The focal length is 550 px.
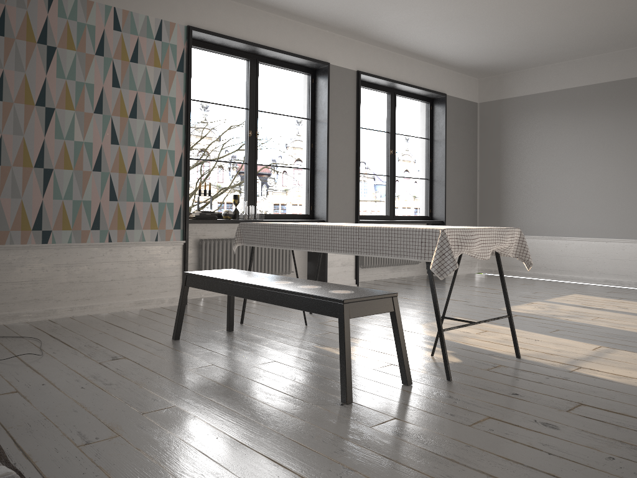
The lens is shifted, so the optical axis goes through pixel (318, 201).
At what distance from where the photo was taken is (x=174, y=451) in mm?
1956

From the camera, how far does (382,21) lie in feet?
20.0

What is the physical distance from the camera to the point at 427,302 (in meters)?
5.42

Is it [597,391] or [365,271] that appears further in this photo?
[365,271]

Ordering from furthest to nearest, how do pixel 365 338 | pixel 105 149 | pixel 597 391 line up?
1. pixel 105 149
2. pixel 365 338
3. pixel 597 391

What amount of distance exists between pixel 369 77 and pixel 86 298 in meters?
4.20

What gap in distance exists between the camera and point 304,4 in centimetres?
563

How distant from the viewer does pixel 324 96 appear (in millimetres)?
6408

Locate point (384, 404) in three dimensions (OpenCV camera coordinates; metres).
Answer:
(0.29, 0.91, 2.47)

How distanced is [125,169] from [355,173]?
287 centimetres

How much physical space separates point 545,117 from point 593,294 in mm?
2733

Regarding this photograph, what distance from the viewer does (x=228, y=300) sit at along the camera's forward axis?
3.93 m

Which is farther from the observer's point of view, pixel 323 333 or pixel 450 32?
pixel 450 32

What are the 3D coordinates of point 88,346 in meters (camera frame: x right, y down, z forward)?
(-1.45, 0.91, 3.47)

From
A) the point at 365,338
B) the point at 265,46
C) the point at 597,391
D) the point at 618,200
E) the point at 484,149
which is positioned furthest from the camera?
the point at 484,149

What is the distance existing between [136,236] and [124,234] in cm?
11

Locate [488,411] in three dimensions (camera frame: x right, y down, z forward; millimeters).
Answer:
(740, 914, 2393)

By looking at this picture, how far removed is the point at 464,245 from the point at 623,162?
514cm

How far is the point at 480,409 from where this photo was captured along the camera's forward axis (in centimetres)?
241

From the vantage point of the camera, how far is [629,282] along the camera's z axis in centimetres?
686

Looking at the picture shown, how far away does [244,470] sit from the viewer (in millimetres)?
1820

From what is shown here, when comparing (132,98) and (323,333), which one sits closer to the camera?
(323,333)

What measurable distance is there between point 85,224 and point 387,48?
435cm
